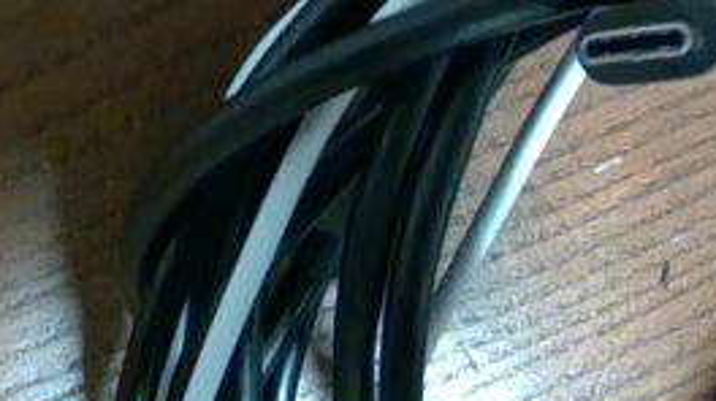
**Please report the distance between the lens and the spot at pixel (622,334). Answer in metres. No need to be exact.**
0.14 m

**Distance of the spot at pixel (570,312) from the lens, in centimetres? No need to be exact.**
13 cm

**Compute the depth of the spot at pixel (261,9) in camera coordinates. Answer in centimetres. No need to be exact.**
11 cm

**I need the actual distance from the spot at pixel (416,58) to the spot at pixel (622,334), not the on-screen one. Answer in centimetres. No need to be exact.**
7 cm

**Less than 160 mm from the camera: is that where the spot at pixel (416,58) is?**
Yes

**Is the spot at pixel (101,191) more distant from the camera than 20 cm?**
No

